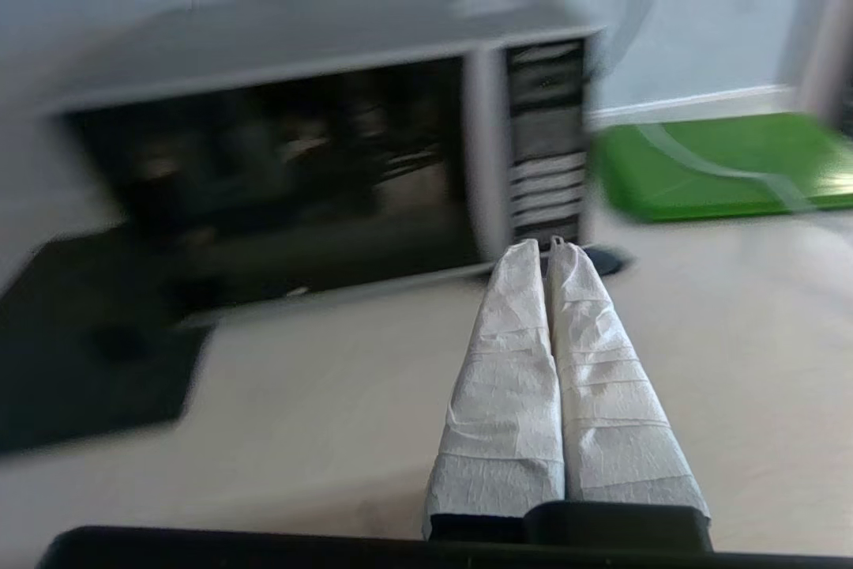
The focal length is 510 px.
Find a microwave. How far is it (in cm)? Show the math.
Position in the image: (332, 143)
Edge pixels: (95, 174), (584, 102)
Apparent size = sqrt((584 - 95)^2 + (174 - 102)^2) = 494 px
True size: about 46.3 cm
Depth = focal length * true size / apparent size = 510 * 46.3 / 494 = 47.8 cm
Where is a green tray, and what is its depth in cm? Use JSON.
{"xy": [764, 143], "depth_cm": 81.3}
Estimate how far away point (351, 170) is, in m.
0.502
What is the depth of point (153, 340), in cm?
60.1
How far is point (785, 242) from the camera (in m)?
0.665
